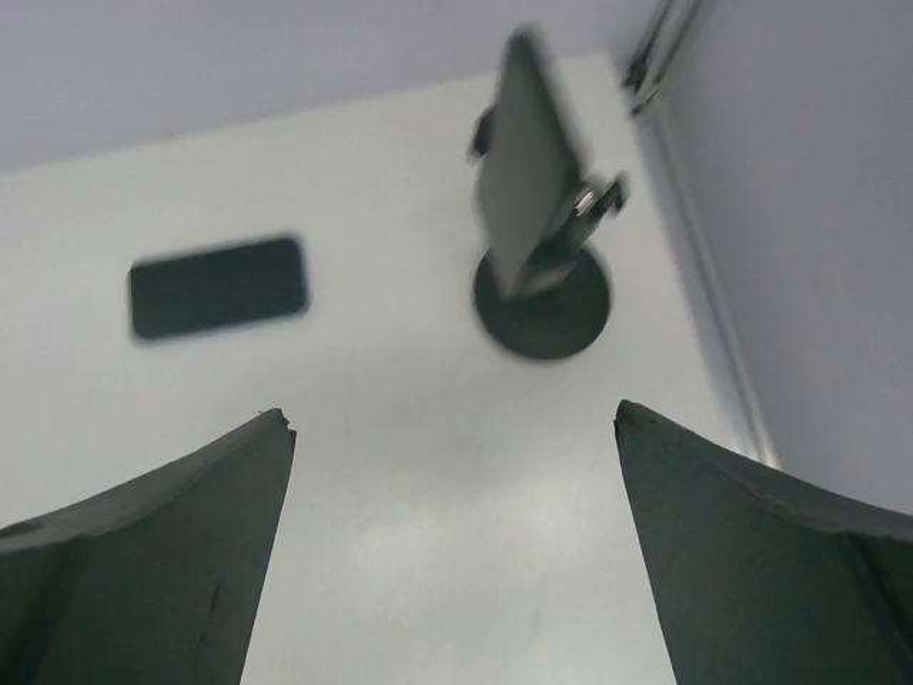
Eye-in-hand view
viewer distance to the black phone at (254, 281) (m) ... 0.458
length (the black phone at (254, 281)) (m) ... 0.145
